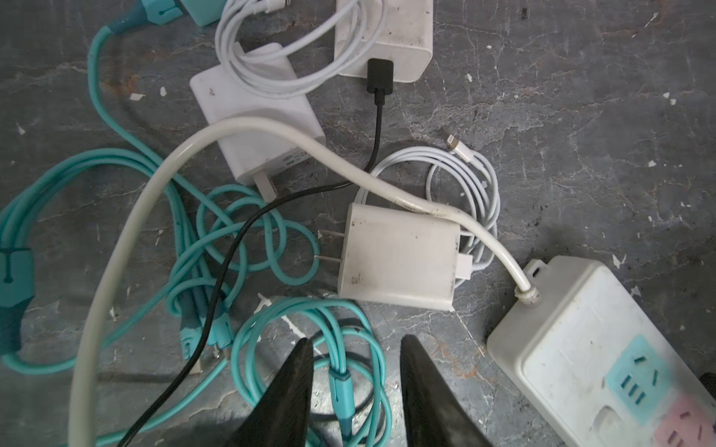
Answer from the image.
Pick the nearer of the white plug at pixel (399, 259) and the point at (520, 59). The white plug at pixel (399, 259)
